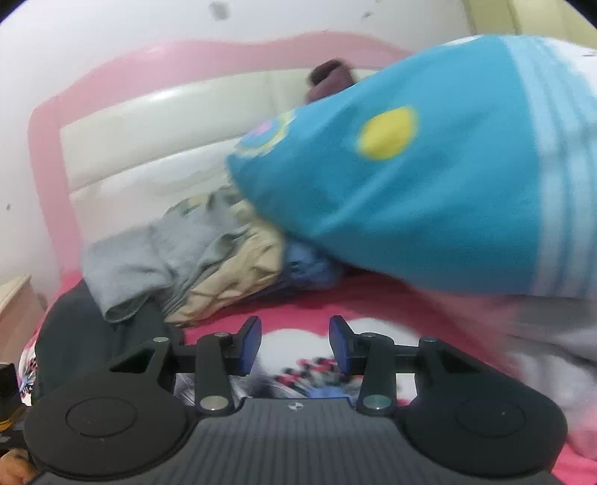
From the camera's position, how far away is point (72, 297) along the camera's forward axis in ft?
1.00

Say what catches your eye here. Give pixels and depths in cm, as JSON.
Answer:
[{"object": "white padded headboard", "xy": [168, 141], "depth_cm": 64.9}]

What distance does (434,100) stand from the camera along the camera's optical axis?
196 millimetres

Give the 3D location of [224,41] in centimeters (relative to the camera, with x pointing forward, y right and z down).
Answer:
(65.1, -20.6, -62.5)

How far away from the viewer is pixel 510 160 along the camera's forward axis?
0.481 ft

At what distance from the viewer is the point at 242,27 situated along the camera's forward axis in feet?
2.17

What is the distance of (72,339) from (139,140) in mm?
552

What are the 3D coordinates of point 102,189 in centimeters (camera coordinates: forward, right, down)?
(61.0, -50.3, -16.6)

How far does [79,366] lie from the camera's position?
25.1cm

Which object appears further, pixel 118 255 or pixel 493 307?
pixel 118 255

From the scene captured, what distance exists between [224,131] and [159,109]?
193 mm

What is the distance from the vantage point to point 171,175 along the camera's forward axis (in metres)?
0.67

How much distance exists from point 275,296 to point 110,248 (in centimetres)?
29.8

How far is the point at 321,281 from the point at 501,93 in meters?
0.27

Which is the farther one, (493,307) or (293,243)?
(293,243)

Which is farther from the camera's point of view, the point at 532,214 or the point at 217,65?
the point at 217,65

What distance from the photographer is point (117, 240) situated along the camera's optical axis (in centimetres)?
43.4

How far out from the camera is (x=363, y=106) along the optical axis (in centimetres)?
24.4
